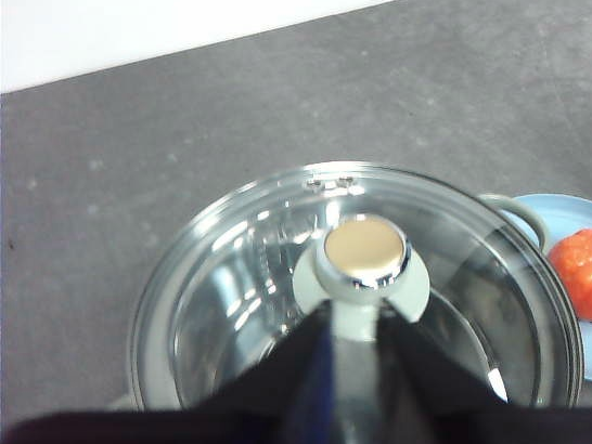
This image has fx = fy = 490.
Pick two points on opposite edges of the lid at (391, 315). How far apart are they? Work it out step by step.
Physical size: about 24.4 cm
Opposite edges: (160, 262), (581, 359)
Apparent size = sqrt((581 - 160)^2 + (359 - 262)^2) = 432 px
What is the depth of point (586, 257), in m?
0.41
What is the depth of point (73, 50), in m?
0.66
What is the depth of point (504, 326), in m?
0.31
